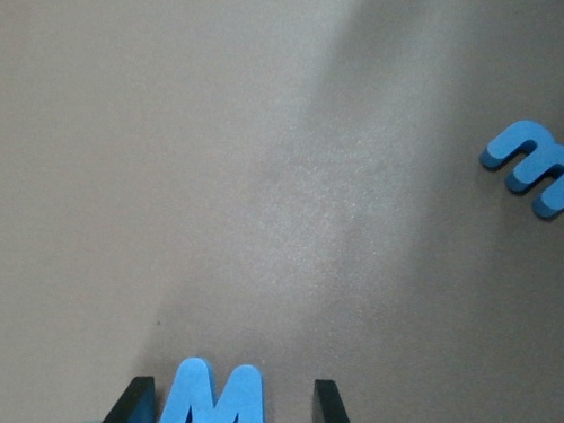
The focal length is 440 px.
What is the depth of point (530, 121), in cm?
17.9
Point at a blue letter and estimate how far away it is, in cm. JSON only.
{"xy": [191, 399], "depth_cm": 15.5}
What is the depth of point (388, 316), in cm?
16.3
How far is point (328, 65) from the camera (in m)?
0.195
